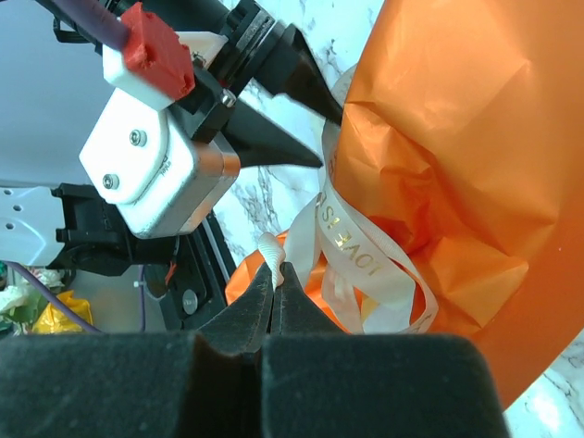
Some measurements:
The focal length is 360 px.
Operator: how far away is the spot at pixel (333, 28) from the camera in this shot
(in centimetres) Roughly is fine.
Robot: 32 centimeters
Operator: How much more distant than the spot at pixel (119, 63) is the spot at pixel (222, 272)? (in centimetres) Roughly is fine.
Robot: 31 centimeters
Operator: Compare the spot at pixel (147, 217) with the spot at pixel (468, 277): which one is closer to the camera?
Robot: the spot at pixel (147, 217)
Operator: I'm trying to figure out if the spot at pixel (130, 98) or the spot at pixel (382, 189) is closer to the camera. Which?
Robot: the spot at pixel (130, 98)
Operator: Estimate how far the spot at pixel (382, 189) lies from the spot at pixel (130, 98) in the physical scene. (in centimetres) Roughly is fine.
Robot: 11 centimeters
